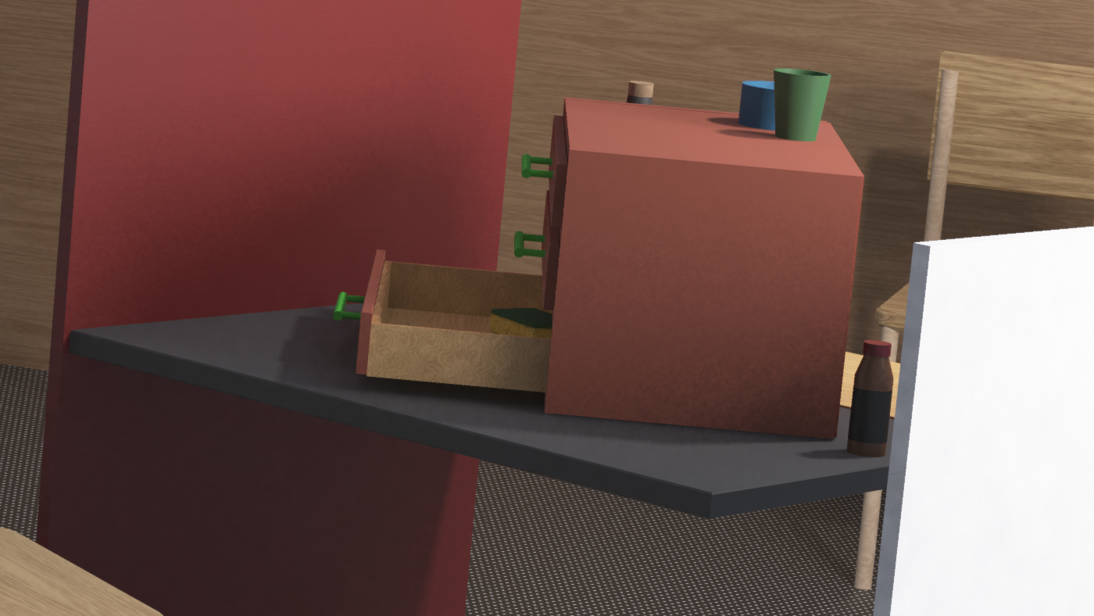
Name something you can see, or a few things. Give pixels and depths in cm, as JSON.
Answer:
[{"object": "cup", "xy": [799, 102], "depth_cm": 473.0}]

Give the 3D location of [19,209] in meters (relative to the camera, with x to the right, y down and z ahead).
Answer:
(-1.011, -0.189, 7.905)

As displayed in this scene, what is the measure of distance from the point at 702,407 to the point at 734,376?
0.050m

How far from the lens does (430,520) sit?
5307 mm

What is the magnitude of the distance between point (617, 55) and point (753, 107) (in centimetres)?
276.4

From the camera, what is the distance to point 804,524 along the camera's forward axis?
23.526 ft

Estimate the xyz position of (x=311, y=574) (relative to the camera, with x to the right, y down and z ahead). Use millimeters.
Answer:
(-294, 332, 5147)

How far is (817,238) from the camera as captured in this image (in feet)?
14.669

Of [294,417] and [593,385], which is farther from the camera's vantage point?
[294,417]

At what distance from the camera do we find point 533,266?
25.185 feet

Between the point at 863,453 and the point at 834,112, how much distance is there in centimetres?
311.4

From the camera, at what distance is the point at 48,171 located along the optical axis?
25.855 ft

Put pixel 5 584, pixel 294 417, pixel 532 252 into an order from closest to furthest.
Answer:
1. pixel 5 584
2. pixel 532 252
3. pixel 294 417

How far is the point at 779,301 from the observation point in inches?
176.46

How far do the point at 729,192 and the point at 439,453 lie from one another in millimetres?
953

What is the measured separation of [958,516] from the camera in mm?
4087

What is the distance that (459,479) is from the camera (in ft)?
17.513

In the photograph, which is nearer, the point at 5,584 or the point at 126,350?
the point at 5,584
